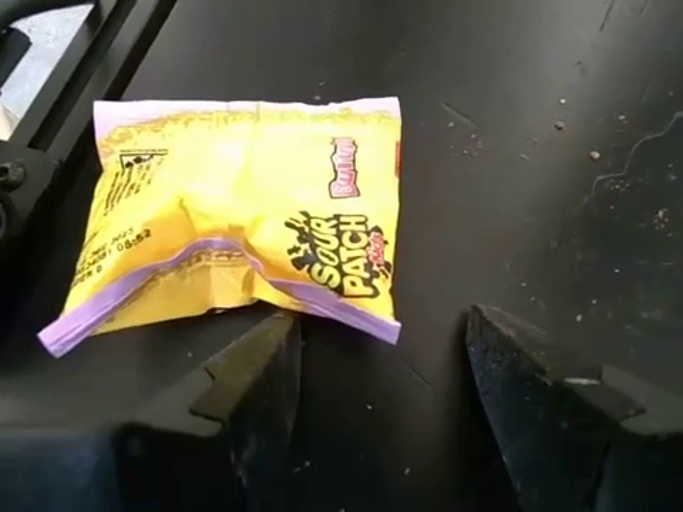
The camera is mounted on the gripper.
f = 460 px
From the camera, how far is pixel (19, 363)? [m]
0.112 m
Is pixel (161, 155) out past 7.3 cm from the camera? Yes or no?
Yes
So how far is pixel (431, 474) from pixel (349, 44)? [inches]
4.7 in
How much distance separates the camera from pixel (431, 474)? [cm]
10.3 cm
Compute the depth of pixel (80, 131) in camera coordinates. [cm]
13.1 cm
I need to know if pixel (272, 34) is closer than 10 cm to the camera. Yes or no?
No
